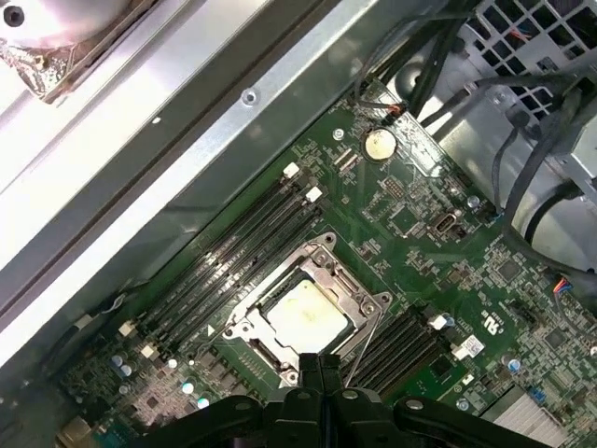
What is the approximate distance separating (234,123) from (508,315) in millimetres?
240

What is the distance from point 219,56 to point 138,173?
38 millimetres

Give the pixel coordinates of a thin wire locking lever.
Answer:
(364, 345)

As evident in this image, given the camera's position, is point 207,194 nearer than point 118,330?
Yes

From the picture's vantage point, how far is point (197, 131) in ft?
0.325

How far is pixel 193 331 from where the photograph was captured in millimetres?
252

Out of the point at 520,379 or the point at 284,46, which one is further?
the point at 520,379

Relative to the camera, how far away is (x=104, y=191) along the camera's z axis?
0.099 m

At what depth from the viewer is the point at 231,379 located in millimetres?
250

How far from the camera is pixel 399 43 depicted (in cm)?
25.3

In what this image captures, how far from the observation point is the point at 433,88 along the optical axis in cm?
25.2

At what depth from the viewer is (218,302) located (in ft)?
0.821

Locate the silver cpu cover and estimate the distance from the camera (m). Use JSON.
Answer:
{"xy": [347, 283], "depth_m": 0.245}

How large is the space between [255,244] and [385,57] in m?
0.158

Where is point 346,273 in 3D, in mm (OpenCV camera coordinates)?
(33, 30, 245)

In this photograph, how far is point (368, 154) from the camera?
0.241 m

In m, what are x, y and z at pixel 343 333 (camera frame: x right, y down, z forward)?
(0.032, 0.070, 0.247)

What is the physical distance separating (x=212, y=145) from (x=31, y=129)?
0.249 meters

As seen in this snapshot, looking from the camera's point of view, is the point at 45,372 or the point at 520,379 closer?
the point at 45,372
